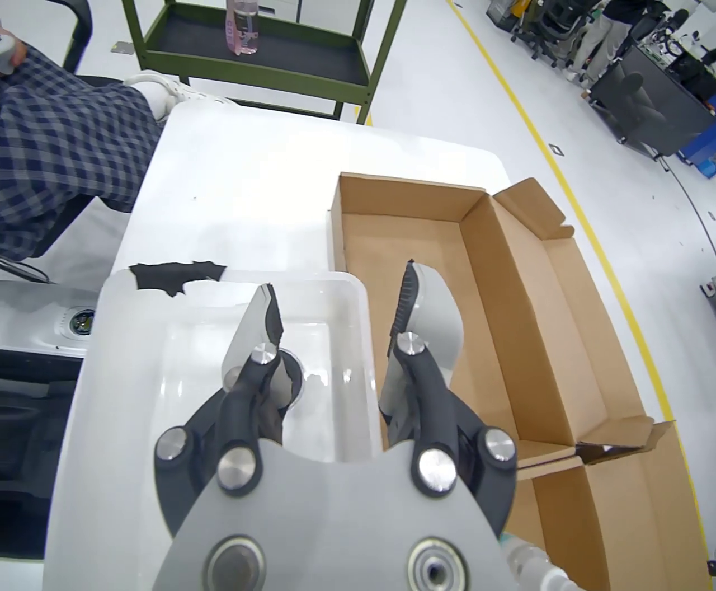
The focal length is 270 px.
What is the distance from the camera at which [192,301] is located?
237mm

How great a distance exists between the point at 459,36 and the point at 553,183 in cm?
181.0

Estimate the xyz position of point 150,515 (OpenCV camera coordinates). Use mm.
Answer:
(-166, 195, 206)

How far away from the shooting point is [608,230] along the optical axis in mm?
1507

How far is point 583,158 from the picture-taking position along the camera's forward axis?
181.5cm

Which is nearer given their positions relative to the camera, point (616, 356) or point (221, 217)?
point (221, 217)

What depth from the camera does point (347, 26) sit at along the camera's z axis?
1.395m

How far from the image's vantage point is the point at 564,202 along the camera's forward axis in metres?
1.510

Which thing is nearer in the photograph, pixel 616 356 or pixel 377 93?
pixel 616 356

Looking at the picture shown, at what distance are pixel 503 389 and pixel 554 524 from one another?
13.9cm

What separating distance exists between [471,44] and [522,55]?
2.246ft

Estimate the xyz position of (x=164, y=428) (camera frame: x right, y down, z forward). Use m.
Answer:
(-0.167, 0.132, 0.235)

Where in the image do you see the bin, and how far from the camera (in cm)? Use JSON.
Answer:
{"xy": [313, 290], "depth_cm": 24.1}

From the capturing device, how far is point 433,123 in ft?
5.085

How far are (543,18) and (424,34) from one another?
149.4cm

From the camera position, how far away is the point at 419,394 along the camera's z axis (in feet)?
0.242

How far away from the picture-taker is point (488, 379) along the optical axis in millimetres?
313

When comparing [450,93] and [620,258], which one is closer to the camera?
[620,258]
